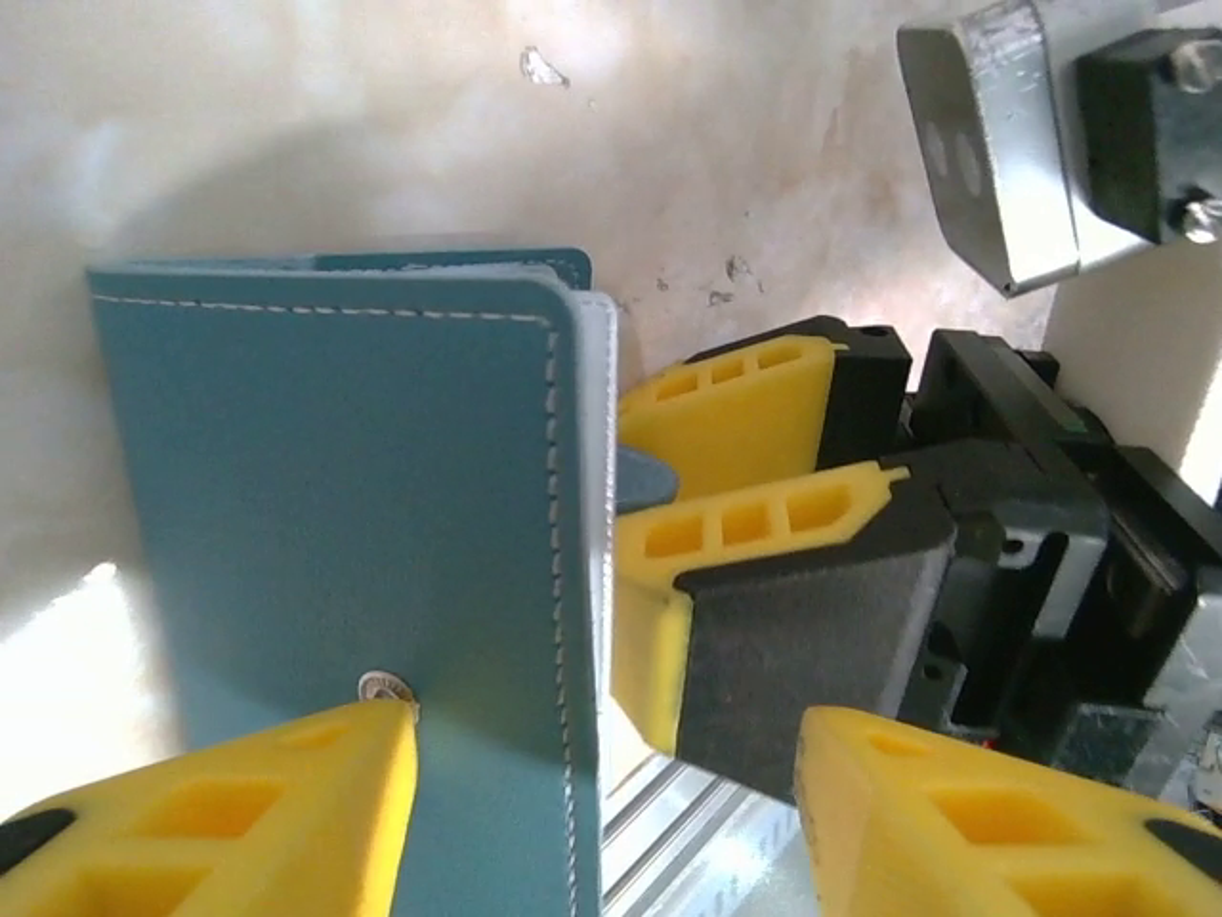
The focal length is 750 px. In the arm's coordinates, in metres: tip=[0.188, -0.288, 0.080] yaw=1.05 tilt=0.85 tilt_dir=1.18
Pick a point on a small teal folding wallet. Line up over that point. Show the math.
Small teal folding wallet: pixel (371, 478)
Going straight down, the gripper lands at: (604, 739)
Offset right in the image ≈ -0.015 m
Offset up in the image ≈ 0.033 m
Image right, in the arm's axes = (cos(yaw), sin(yaw)) = (cos(1.05), sin(1.05)) = (0.498, 0.867)
Image up, in the arm's axes = (-sin(yaw), cos(yaw)) = (-0.867, 0.498)
Move = offset right × image right + offset up × image up = -0.015 × (0.498, 0.867) + 0.033 × (-0.867, 0.498) = (-0.036, 0.003) m
Target = tip + move = (0.188, -0.288) + (-0.036, 0.003) = (0.152, -0.285) m
Distance to move = √((-0.036)² + 0.003²) = 0.036 m
Already lined up (within 0.02 m)? 0.036 ≥ 0.02, so no
